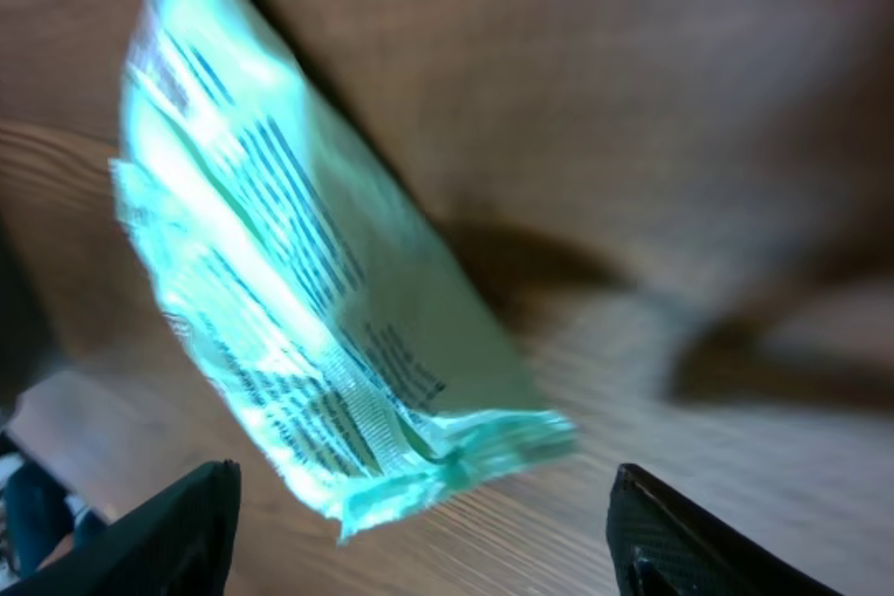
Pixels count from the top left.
Up or down in my own frame, to aim at the teal packet located at (335, 325)? Up
The gripper needs to line up with the teal packet located at (335, 325); what side-to-side move does that take in inches? Left 0.7 inches
How much does the wrist need to advance for the fingertips to be even with the teal packet located at (335, 325) in inches? 0.8 inches
